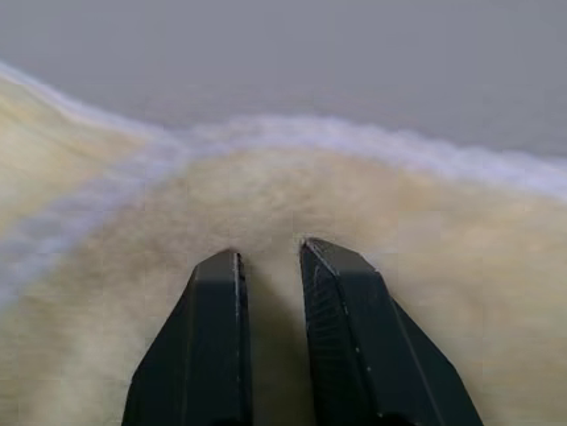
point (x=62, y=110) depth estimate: 13.7 cm.
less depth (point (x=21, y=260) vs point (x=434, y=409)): Point (x=434, y=409).
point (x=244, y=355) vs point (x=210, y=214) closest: Point (x=244, y=355).
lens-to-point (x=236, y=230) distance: 10.3 cm.
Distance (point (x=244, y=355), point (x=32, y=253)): 5.3 cm.
